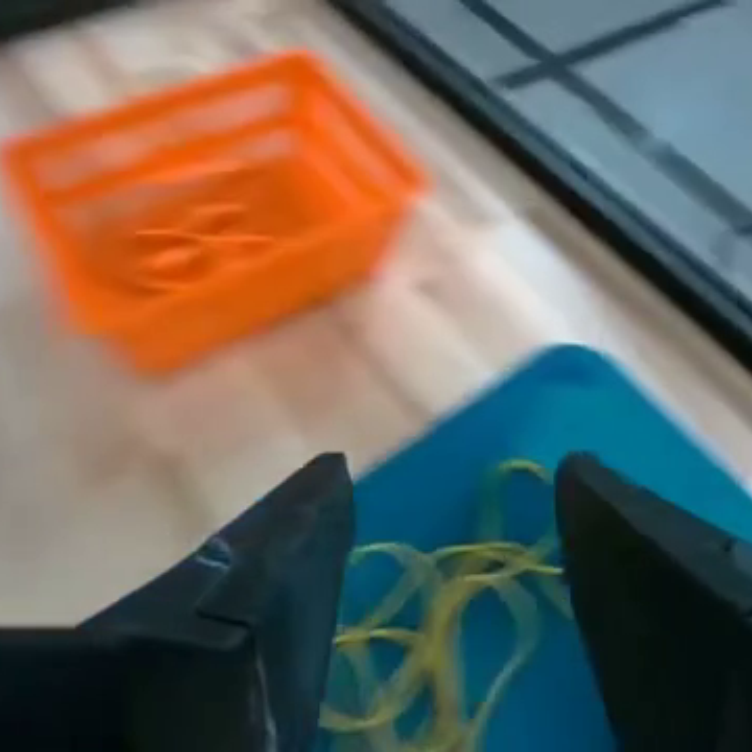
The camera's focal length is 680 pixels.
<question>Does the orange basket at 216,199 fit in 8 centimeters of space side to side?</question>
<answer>Nope.</answer>
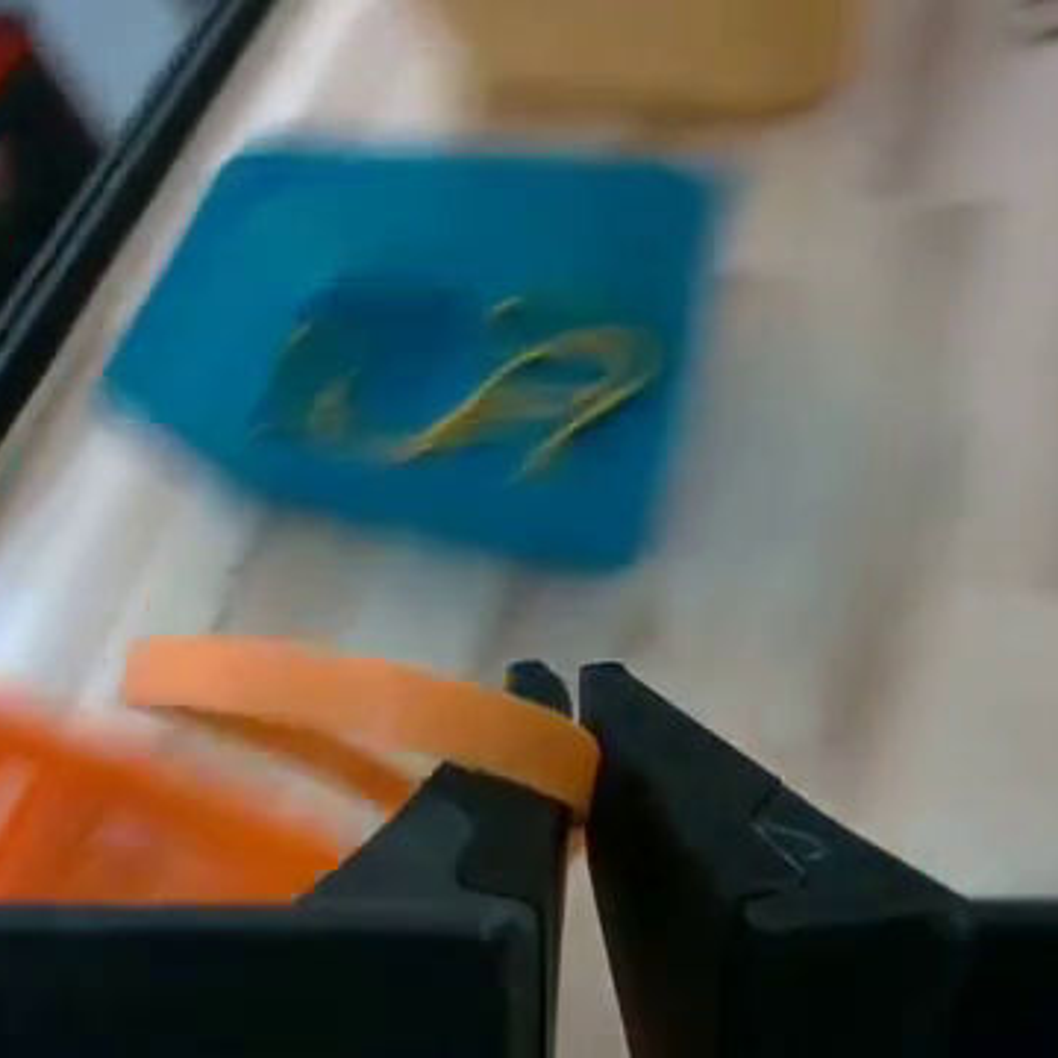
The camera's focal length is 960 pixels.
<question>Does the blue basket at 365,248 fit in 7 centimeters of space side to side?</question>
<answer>Nope.</answer>
